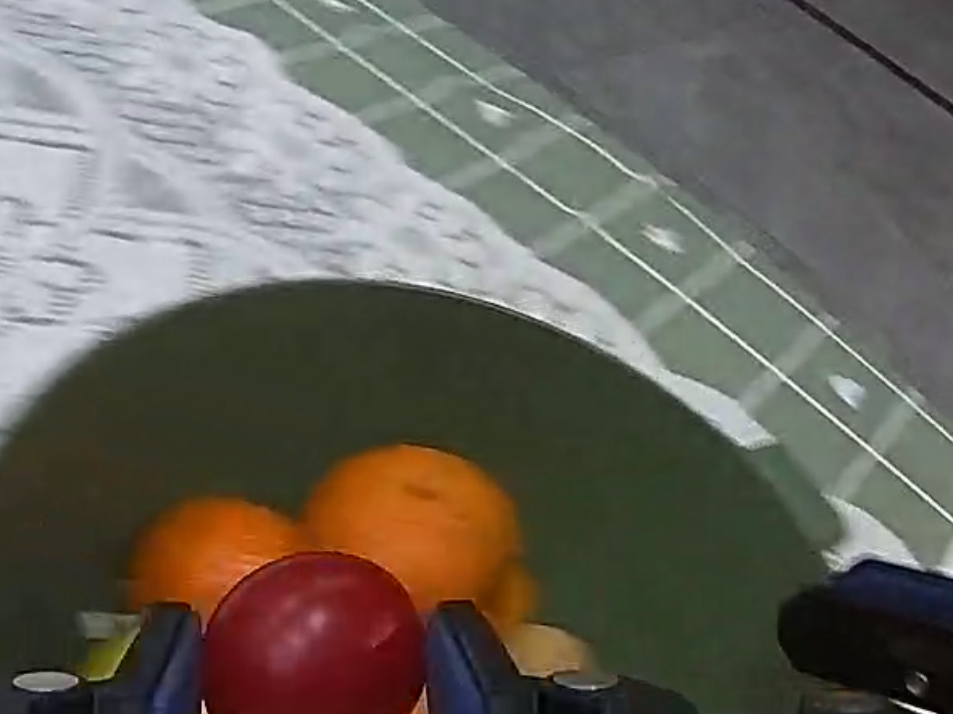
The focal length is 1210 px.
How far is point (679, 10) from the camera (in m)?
1.795
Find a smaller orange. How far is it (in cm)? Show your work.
Position in the image: (200, 547)
Endpoints: (129, 604), (266, 508)
Size in pixels = sqrt((266 - 129)^2 + (604 - 508)^2) = 167 px
Actual size ≈ 3.9 cm
Distance = focal length * actual size / size in pixels = 1210 * 3.9 / 167 = 28.3 cm
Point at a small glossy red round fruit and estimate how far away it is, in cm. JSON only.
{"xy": [316, 640], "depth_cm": 14.6}
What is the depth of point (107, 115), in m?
0.455
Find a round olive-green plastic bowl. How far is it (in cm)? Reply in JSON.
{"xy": [665, 539], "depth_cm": 29.2}
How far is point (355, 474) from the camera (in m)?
0.261
